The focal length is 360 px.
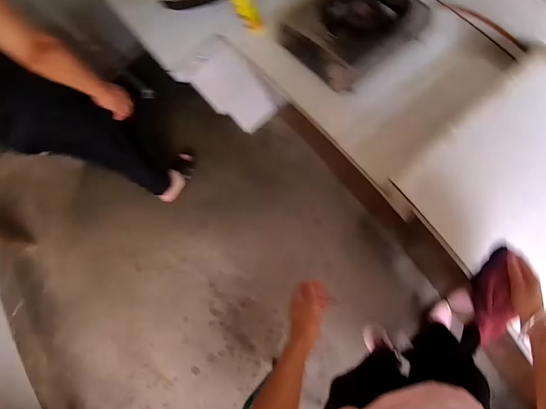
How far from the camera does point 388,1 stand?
84.5 cm

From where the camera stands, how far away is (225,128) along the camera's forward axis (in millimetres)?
1733

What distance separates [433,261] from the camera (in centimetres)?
127.0

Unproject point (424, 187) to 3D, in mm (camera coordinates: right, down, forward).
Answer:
(300, -39, 661)

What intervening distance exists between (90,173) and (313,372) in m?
1.472

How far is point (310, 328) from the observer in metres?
0.520

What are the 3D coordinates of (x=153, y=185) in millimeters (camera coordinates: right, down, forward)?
(-604, -107, 1729)

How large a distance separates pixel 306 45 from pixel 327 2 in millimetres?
158

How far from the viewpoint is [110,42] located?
152.8cm

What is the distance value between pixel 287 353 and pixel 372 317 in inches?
36.54

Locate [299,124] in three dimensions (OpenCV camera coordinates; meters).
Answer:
(0.120, -0.377, 1.643)

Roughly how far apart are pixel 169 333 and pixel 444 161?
57.79 inches

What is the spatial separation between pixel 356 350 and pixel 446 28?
119.6 centimetres

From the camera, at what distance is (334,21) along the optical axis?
884 millimetres

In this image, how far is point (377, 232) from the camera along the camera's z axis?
1410 millimetres

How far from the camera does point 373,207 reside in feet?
4.775

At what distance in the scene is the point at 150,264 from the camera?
1.718 metres
